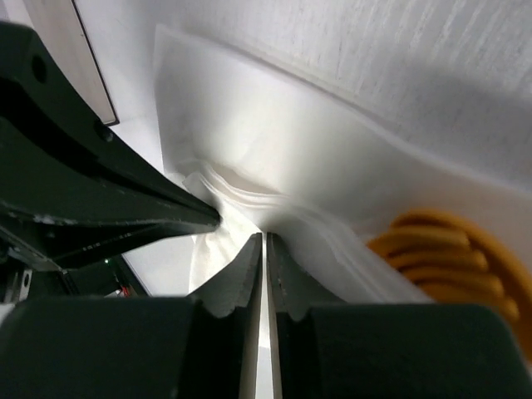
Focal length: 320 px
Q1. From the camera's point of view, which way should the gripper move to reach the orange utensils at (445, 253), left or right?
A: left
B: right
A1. B

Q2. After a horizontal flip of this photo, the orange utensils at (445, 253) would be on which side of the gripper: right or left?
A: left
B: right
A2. A

